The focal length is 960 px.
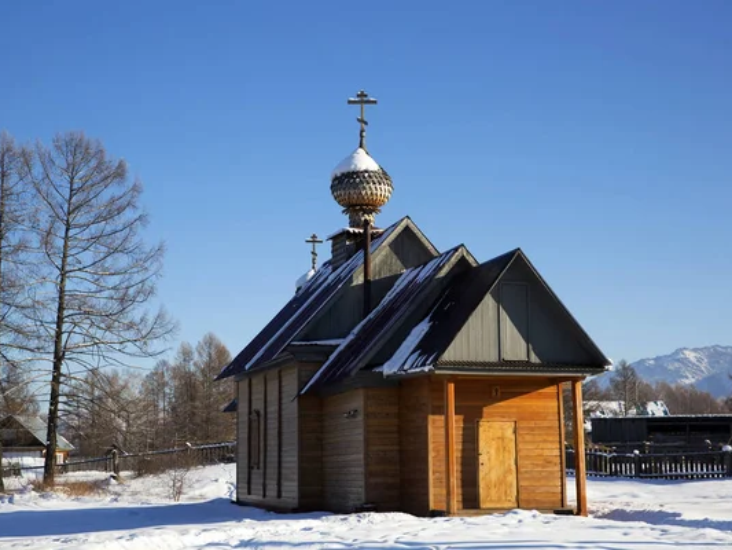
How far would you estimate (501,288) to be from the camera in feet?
60.9

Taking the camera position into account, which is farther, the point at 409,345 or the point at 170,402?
the point at 170,402

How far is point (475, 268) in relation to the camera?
787 inches

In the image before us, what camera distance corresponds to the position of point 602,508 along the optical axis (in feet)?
71.2

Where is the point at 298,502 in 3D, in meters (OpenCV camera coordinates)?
(-1.52, 5.15, 21.75)

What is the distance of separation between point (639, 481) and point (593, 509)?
29.3 feet

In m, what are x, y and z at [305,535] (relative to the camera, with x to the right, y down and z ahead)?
(-0.98, 4.21, 15.55)

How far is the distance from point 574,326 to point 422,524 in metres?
5.04

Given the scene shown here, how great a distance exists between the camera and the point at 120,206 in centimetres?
3121

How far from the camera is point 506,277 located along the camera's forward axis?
18671 millimetres

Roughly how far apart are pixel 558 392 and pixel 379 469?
4.01m

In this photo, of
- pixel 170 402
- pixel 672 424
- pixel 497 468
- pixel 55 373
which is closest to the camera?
pixel 497 468

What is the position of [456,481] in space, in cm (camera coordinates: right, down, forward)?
(177, 403, 1877)

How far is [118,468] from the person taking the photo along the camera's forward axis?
38.9 metres

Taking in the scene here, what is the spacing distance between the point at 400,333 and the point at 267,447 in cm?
669

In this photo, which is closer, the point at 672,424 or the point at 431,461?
the point at 431,461

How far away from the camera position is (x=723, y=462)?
97.2ft

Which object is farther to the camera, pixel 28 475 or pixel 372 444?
pixel 28 475

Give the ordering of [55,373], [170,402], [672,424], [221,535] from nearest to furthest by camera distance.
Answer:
[221,535], [55,373], [672,424], [170,402]

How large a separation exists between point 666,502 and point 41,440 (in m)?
37.4

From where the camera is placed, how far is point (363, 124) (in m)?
27.2

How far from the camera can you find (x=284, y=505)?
22824 mm

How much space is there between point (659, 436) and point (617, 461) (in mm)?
11847
